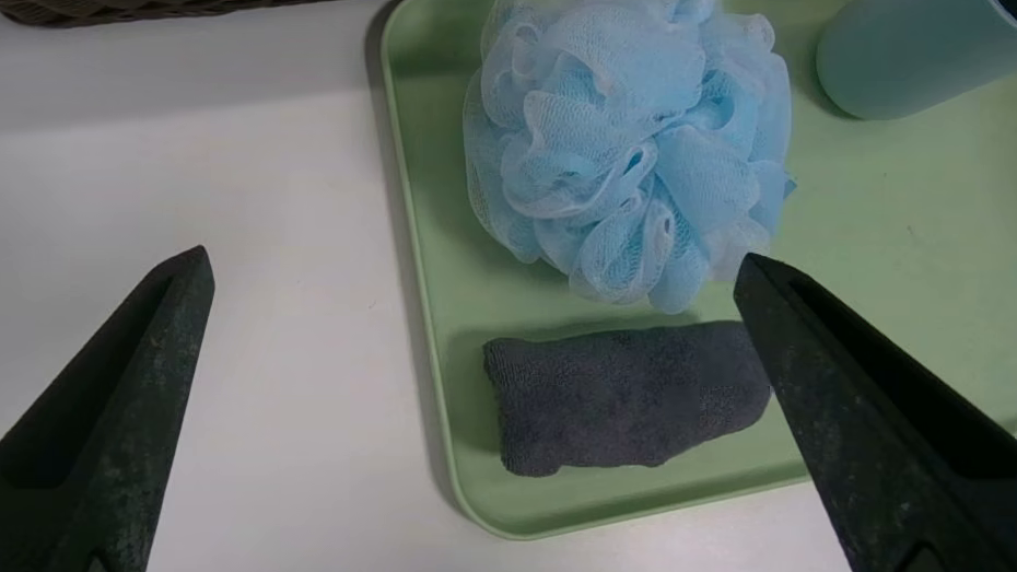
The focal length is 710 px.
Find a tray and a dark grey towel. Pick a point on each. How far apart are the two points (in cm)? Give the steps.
Tray: at (947, 228), depth ~ 37.9 cm
Dark grey towel: at (617, 397), depth ~ 29.1 cm
Gap across the image ~ 22.0 cm
Depth gap = 37.9 - 29.1 = 8.8 cm
Total distance = sqrt(gap across the image**2 + depth gap**2) = sqrt(22.0**2 + 8.8**2) = 23.7 cm
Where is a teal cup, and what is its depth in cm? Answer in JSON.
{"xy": [908, 61], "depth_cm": 32.0}
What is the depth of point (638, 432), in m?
0.290
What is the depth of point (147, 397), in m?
0.092
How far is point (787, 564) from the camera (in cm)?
34.4
